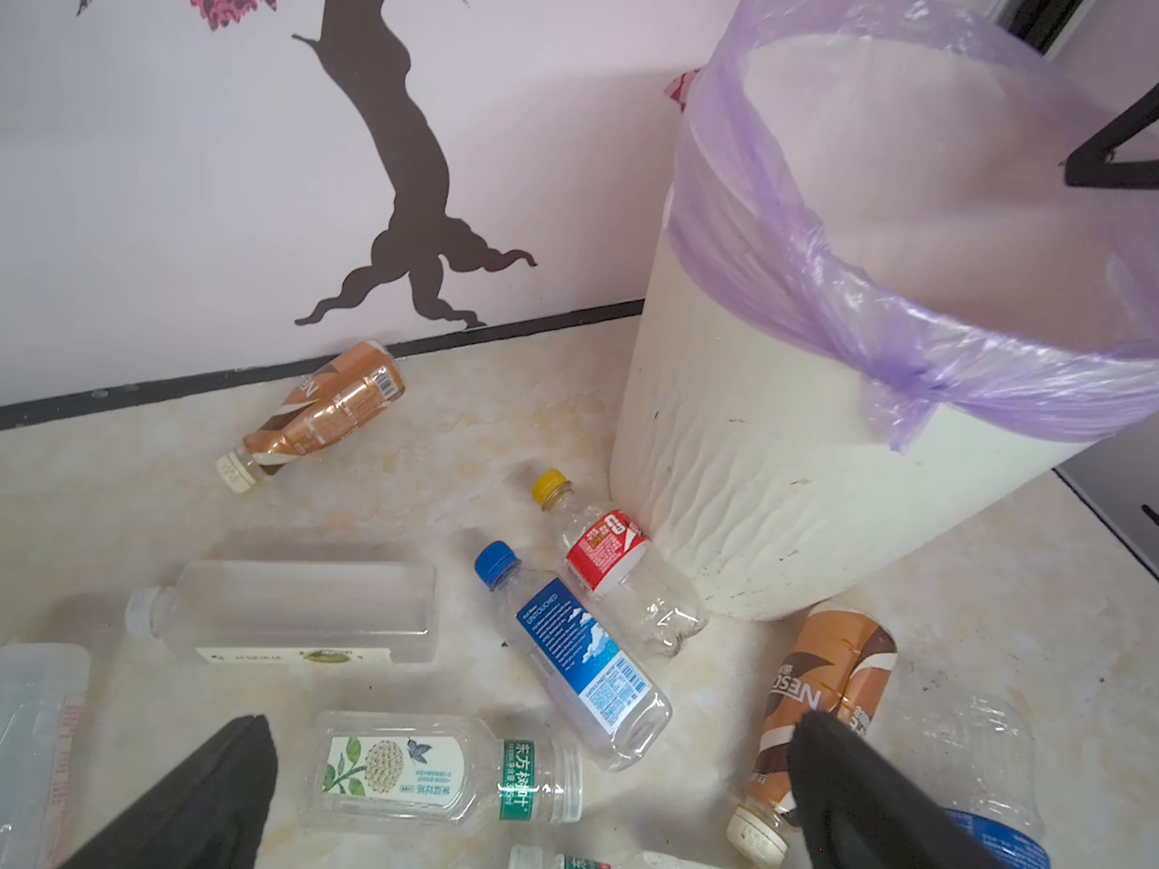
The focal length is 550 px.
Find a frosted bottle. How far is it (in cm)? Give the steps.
Pixel: (612, 706)
Opposite edges: (538, 674), (599, 621)
Span in the image = sqrt((599 - 538)^2 + (674 - 621)^2) = 81 px
Real span: about 5.2 cm
Distance from the camera = focal length * real span / span in the image = 550 * 5.2 / 81 = 35.3 cm
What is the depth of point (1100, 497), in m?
0.571
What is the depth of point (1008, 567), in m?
0.477
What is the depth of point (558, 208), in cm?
55.9
